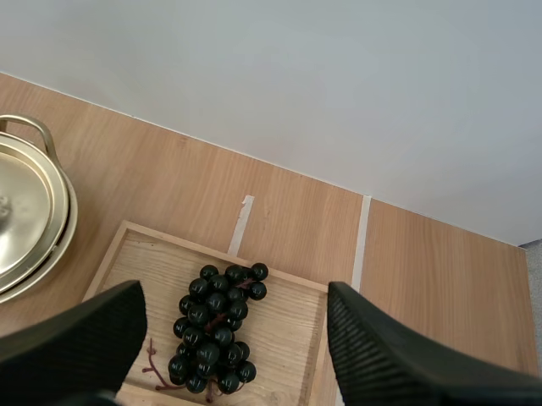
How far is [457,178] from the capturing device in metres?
0.40

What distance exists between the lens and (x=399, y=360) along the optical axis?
0.210 feet

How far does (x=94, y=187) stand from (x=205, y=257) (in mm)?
165

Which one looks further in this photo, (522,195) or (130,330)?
(522,195)

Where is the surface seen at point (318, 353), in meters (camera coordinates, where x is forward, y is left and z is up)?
(0.361, -0.051, -0.162)

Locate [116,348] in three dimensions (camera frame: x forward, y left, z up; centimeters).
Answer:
(9.7, 4.7, -4.3)

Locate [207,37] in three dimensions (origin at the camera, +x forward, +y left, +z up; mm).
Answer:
(306, 61, 159)

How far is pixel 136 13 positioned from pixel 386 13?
0.22 m

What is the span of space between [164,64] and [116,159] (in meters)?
0.15

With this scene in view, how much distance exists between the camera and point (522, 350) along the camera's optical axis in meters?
0.44

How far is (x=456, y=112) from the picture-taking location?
0.31 metres

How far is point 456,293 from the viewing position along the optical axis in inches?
17.87

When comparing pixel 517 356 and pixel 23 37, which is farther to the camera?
pixel 517 356

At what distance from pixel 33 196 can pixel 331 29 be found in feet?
1.04

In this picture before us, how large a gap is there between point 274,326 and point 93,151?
317 millimetres

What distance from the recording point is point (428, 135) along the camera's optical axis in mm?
349

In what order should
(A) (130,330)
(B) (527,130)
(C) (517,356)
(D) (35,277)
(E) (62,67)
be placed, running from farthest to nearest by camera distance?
(C) (517,356) > (E) (62,67) > (B) (527,130) > (D) (35,277) > (A) (130,330)

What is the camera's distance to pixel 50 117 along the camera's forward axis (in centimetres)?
42.6

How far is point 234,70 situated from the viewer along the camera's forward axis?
33.5cm

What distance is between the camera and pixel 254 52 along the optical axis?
0.31 metres

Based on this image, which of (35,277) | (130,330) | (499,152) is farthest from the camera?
(499,152)

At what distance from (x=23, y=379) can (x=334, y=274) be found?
0.39 meters

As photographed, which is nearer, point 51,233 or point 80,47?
point 51,233
